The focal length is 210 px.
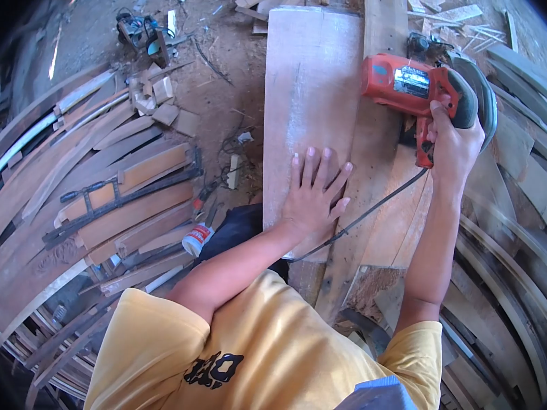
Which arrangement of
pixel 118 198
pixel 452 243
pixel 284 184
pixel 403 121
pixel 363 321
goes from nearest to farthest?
1. pixel 452 243
2. pixel 403 121
3. pixel 284 184
4. pixel 118 198
5. pixel 363 321

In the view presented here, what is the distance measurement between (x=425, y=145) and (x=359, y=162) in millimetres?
147

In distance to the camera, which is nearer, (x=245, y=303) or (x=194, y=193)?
(x=245, y=303)

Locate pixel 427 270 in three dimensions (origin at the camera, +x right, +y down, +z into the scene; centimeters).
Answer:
(25.6, 10.8, 27.1)

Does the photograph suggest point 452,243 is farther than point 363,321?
No

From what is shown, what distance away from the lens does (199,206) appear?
1.357m

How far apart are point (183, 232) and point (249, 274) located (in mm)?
1353

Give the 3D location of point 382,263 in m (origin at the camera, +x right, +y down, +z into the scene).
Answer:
(0.303, 0.161, 0.516)

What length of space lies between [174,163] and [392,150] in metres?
1.136

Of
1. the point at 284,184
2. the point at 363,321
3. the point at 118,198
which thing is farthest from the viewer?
the point at 363,321

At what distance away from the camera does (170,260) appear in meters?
1.423

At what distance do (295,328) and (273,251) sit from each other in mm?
159

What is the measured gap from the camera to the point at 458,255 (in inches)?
25.91

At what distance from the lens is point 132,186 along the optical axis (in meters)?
0.941

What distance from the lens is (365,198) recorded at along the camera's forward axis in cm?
42.7

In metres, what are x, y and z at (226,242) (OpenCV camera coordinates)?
(-0.135, 0.107, 0.581)

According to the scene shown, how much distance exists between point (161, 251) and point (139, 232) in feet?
1.269

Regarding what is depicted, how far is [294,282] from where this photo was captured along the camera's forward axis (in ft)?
2.121

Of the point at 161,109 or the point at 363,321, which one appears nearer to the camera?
the point at 161,109

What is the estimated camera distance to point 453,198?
8.08 inches

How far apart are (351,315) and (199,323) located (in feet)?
5.027

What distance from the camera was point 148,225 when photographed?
1.094 meters

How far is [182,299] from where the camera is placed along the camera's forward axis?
242 mm
